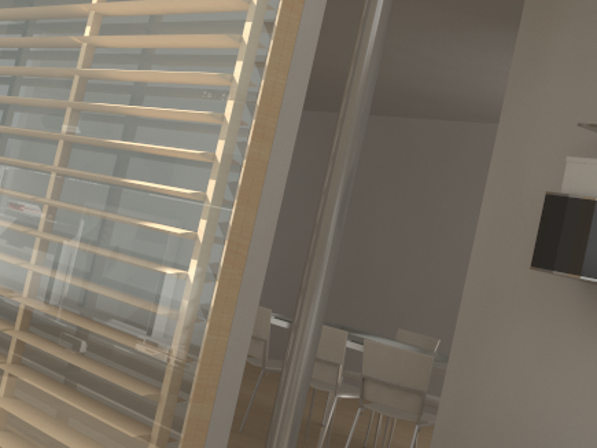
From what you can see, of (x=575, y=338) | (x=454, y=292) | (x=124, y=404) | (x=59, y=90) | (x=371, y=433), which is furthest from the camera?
(x=454, y=292)

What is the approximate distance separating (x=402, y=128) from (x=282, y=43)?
7.35m

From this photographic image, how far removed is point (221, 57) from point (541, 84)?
1540 mm

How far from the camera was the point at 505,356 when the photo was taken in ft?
16.8

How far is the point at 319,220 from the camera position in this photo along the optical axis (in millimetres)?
4831

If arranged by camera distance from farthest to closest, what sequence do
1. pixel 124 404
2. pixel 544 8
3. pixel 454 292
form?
1. pixel 454 292
2. pixel 544 8
3. pixel 124 404

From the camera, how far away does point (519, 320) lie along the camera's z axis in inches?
201

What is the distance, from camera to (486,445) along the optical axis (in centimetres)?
513

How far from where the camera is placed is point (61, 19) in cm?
413

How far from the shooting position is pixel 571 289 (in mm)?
4907

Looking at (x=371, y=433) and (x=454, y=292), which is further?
(x=454, y=292)

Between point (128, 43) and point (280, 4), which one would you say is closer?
point (128, 43)

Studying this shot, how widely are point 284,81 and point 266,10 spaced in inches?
11.0

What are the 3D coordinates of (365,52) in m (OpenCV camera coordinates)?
(0.27, -0.68, 4.83)

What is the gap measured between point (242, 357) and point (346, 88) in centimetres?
114

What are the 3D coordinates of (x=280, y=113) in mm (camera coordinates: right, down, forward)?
(-67, -425, 4679)

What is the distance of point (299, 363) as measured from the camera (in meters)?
4.81

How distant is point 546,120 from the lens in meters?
5.19

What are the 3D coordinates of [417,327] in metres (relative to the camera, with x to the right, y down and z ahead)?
(1.10, 0.95, 11.21)

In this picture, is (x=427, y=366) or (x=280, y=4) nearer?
(x=280, y=4)

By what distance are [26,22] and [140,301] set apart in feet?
3.47

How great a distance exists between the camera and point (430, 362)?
6.71 meters

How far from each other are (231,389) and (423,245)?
682cm
